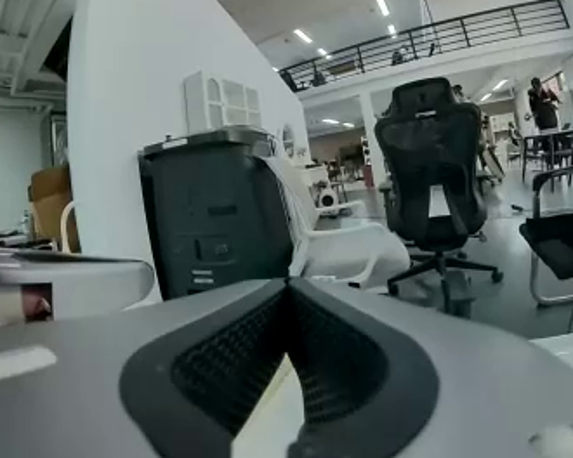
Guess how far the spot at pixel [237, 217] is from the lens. About 40.9 in.
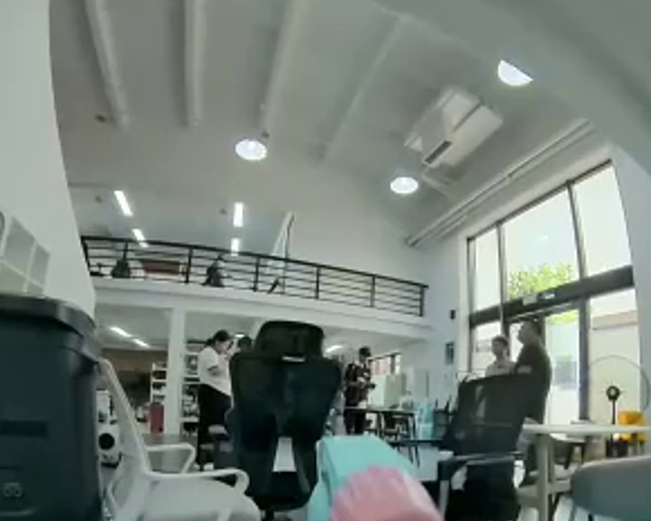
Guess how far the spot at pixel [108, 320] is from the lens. About 218.5 in.
